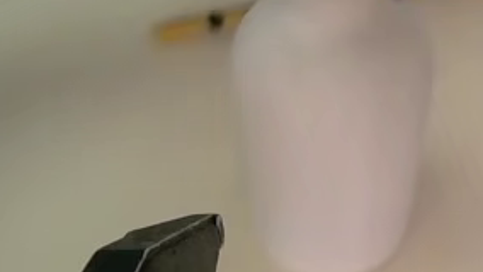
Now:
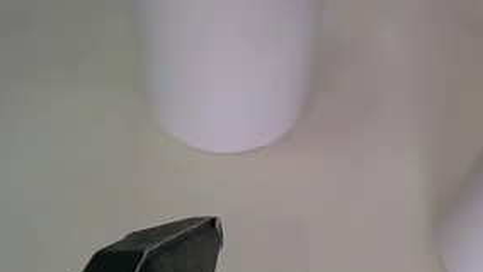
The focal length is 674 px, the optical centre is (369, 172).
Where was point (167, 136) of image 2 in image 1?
[267, 261]
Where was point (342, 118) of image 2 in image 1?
[447, 243]
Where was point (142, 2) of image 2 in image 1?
[245, 135]
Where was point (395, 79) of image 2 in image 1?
out of view
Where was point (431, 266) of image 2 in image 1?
out of view
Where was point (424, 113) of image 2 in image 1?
out of view
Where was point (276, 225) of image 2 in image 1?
out of view
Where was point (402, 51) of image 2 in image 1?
out of view
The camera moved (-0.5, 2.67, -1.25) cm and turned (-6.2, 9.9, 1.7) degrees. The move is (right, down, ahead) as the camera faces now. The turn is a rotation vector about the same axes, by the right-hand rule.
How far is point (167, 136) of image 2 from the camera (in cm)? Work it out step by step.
Match in image 1: (267, 261)
Lens distortion: small
Corrected for the turn = (267, 261) rotated by (6.2, -9.9, -1.7) degrees = (147, 194)
Disparity in y = 194 - 136 = 58 px
Pixels from centre = 194 - 172 = 22 px
Depth = (focal length × move down - pixels from centre × move ahead) / disparity = (674 × 2.67 - 22 × (-1.25)) / 58 = (1799.58 - (-27.5)) / 58 = 1827.08 / 58 = 31.5 cm
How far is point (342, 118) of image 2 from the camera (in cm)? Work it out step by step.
Match in image 1: (447, 243)
Lens distortion: small
Corrected for the turn = (447, 243) rotated by (6.2, -9.9, -1.7) degrees = (331, 169)
Disparity in y = 169 - 118 = 51 px
Pixels from centre = 169 - 172 = -3 px
Depth = (focal length × move down - pixels from centre × move ahead) / disparity = (674 × 2.67 - (-3) × (-1.25)) / 51 = (1799.58 - 3.75) / 51 = 1795.83 / 51 = 35.2 cm
